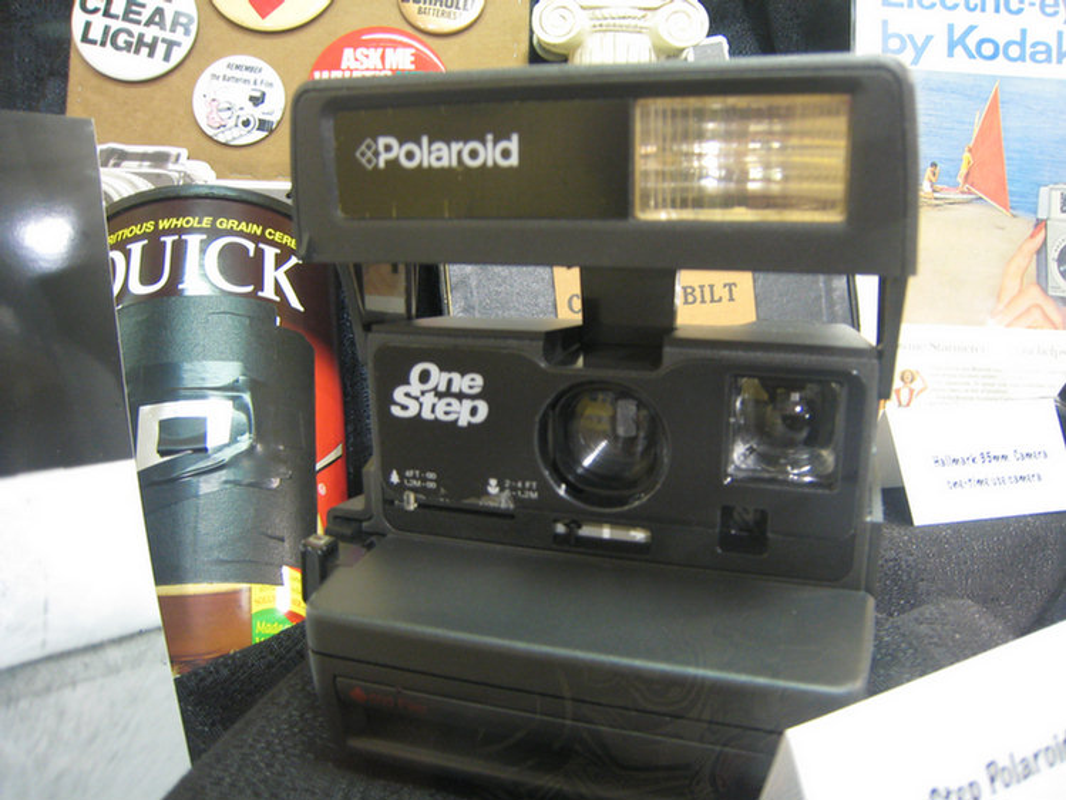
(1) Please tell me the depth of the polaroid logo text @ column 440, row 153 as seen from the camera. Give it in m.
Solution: 0.222m
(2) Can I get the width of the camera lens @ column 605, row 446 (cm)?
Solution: 2.7cm
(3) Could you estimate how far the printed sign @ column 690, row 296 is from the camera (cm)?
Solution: 38.6cm
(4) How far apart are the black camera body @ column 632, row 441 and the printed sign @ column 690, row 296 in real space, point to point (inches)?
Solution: 5.4in
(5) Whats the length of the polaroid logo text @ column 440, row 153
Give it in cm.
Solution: 2.9cm
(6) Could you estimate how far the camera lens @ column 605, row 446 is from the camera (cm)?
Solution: 25.9cm
